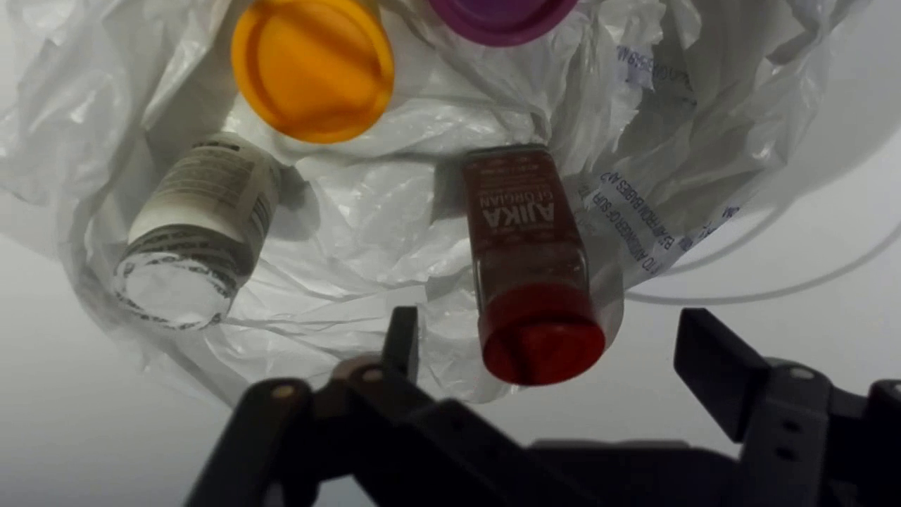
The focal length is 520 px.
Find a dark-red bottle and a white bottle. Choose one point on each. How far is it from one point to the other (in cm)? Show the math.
Dark-red bottle: pixel (524, 218), depth ≈ 20.3 cm
White bottle: pixel (205, 212), depth ≈ 19.0 cm
Gap across the image ≈ 11.9 cm
Depth gap = 20.3 − 19.0 = 1.3 cm
Straight-line distance = √(gap across the image² + depth gap²) = √(11.9² + 1.3²) = 12.0 cm
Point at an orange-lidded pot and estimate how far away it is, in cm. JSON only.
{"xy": [313, 70], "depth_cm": 16.7}
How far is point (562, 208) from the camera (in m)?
0.21
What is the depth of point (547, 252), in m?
0.19
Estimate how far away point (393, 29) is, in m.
0.20
